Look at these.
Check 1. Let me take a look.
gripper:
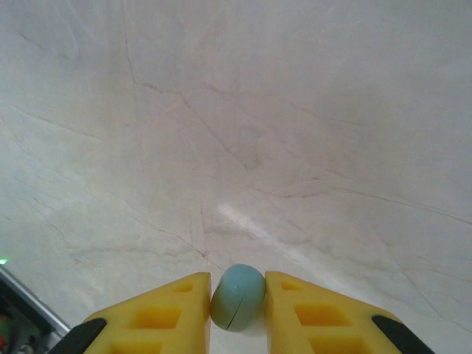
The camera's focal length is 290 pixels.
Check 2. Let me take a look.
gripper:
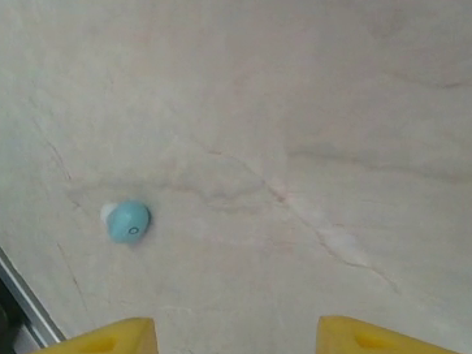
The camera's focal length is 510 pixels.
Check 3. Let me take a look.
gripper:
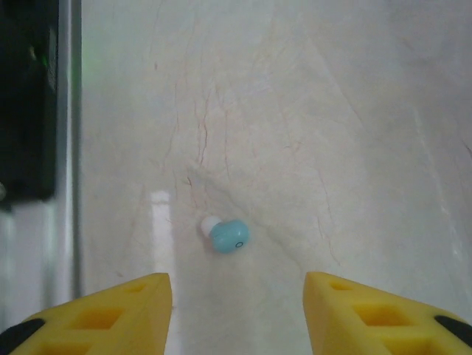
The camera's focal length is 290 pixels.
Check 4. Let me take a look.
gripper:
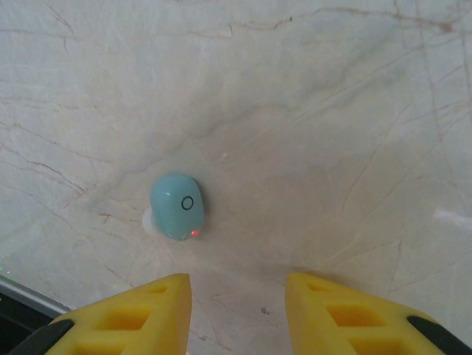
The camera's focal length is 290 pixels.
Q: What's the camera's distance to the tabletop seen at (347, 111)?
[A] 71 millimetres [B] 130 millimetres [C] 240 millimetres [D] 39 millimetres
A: [A]
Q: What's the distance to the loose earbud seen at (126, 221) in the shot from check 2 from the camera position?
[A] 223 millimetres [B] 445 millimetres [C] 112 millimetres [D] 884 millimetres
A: [A]
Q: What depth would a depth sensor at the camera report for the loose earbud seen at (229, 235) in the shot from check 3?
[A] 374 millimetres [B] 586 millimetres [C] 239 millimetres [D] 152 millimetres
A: [D]
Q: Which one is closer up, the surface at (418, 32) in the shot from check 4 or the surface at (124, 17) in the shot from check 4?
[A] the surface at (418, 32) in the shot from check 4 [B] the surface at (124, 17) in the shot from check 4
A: [A]
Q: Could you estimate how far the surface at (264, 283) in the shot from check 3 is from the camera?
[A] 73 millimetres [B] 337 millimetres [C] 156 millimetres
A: [C]
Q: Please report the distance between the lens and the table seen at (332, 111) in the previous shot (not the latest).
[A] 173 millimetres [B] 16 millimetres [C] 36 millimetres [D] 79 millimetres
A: [A]
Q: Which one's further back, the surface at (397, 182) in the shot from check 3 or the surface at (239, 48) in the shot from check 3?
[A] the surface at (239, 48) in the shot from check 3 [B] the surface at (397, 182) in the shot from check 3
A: [A]
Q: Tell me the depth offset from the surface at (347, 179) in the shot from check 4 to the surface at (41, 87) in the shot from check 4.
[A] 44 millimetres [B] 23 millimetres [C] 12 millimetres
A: [B]
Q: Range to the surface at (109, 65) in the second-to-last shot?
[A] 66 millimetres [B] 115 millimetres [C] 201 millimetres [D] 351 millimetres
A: [C]
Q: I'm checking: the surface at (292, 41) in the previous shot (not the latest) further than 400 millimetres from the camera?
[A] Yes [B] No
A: [B]
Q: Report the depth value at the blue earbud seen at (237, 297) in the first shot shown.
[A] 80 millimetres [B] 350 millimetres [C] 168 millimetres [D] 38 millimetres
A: [A]
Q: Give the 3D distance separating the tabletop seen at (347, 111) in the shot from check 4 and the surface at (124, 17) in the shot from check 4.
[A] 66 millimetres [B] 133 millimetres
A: [A]
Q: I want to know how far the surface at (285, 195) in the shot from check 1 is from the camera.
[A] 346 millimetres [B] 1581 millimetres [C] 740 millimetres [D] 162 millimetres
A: [D]
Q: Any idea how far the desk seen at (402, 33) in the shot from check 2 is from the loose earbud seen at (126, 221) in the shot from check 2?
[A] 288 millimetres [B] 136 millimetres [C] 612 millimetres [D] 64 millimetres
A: [B]
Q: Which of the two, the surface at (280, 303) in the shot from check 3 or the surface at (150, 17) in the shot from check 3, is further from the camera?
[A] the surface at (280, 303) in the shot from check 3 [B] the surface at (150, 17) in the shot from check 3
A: [B]
